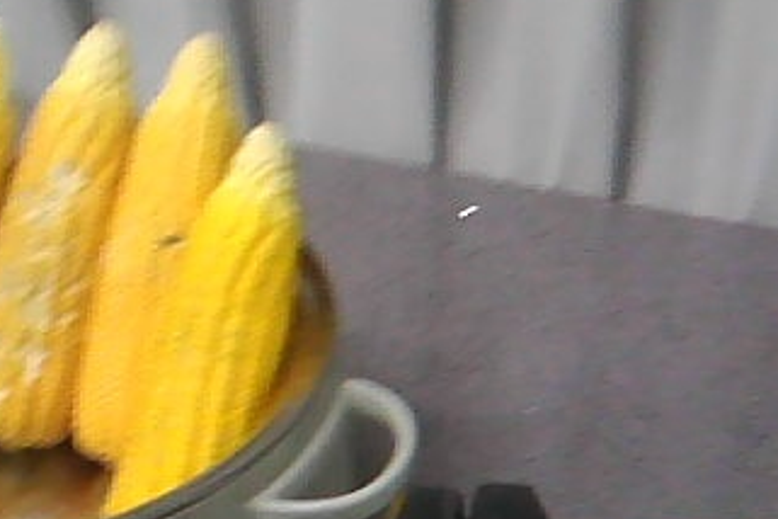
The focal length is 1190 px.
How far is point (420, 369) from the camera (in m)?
0.628
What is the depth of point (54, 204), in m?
0.475
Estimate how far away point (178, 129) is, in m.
0.474
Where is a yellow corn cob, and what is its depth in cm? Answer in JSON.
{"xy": [13, 386], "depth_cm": 46.3}
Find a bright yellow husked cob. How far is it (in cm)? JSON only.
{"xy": [190, 129], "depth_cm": 47.4}
